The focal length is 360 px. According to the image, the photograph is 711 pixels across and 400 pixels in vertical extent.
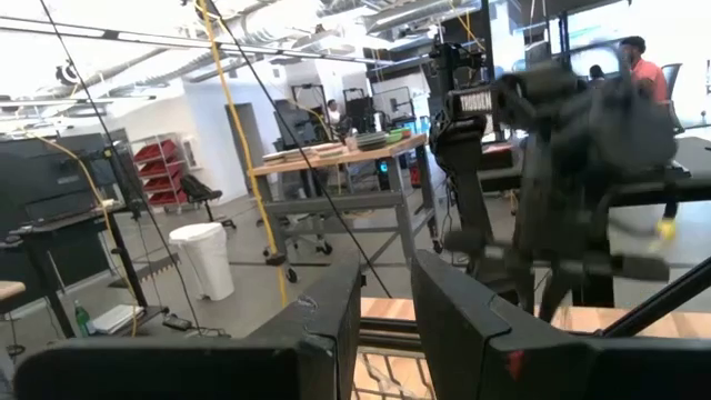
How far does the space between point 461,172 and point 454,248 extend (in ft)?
0.792

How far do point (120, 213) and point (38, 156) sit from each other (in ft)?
1.993

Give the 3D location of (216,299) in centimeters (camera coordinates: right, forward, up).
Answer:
(-124.6, 314.2, -84.0)

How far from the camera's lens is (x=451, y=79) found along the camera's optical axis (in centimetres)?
109.1

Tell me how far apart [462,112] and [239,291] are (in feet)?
10.158

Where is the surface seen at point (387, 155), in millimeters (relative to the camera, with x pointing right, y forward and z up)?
(178, 2238, 300)

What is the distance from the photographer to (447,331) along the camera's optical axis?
3.08 inches

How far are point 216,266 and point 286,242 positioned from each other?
0.636 metres

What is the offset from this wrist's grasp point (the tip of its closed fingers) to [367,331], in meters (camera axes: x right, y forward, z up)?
(0.009, 0.660, -0.255)

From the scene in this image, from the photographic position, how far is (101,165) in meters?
2.400

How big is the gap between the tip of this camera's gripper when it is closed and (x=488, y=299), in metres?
0.041

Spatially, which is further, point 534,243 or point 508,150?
point 508,150

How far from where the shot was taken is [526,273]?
1.096ft

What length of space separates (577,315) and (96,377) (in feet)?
2.658

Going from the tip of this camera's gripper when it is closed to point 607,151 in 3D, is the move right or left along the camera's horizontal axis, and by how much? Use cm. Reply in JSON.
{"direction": "right", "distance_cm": 17.2}

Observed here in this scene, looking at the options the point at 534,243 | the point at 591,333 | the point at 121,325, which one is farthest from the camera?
the point at 121,325

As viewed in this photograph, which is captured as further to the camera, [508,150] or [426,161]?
[426,161]

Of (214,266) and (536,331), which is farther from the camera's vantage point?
(214,266)

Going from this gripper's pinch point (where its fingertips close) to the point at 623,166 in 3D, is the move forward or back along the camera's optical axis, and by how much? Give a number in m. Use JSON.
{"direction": "forward", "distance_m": 0.149}

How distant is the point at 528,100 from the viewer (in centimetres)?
33.8

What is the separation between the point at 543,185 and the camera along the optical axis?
322 mm

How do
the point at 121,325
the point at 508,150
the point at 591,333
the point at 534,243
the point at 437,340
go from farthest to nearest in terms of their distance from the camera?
the point at 121,325 > the point at 508,150 > the point at 591,333 > the point at 534,243 > the point at 437,340

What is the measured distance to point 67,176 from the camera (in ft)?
7.543

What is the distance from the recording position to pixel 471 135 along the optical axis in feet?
1.833

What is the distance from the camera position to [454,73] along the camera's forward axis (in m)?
1.102

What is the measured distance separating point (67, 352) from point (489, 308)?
0.207ft

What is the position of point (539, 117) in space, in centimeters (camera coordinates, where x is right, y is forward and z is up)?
(16.4, 32.5, 7.8)
